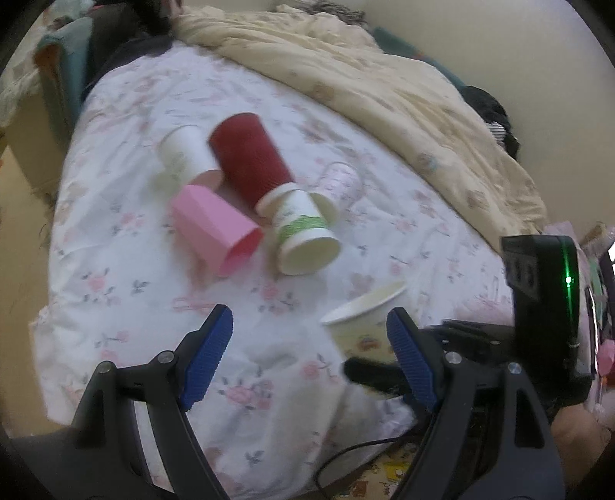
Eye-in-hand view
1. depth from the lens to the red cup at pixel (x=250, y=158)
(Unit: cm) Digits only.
26.6
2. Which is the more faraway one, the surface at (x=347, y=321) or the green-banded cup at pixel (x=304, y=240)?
green-banded cup at pixel (x=304, y=240)
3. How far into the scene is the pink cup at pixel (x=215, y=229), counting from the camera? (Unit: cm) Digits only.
20.7
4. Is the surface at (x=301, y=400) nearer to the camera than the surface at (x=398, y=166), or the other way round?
surface at (x=301, y=400)
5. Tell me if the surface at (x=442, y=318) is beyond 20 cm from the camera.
Yep
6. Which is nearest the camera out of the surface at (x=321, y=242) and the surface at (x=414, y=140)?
surface at (x=321, y=242)
